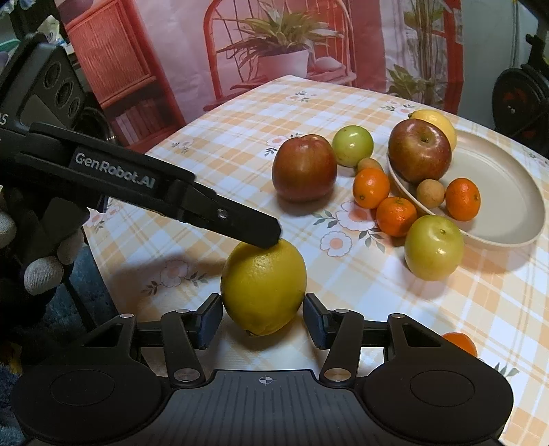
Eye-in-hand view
Of point 153,186 and point 410,241, which has the smaller depth? point 153,186
Of point 407,80 and the checked worktop at 446,309, which has the smaller depth? the checked worktop at 446,309
Of point 359,216 and point 273,145, which has the smaller depth? point 359,216
Of point 333,272 and point 414,95, which has the smaller depth? point 333,272
Q: distance between the checked worktop at 446,309 and point 410,241 in cm? 6.0 cm
Point 333,272 is how far from point 273,145 in cm? 21.1 cm
